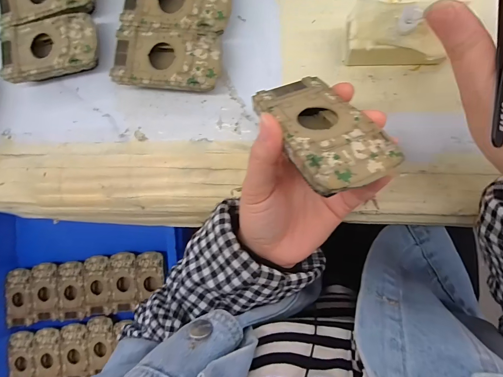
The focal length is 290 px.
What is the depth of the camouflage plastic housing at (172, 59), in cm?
26.0
